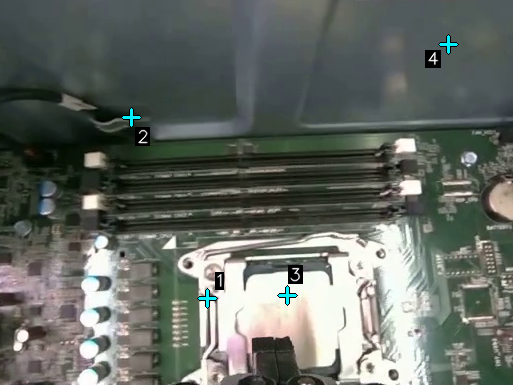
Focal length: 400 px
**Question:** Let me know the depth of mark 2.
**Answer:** about 184 millimeters

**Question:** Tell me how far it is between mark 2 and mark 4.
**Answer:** about 134 millimeters

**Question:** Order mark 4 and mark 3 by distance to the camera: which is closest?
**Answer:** mark 4

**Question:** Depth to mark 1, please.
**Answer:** about 186 millimeters

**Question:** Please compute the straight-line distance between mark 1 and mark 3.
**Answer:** about 37 millimeters

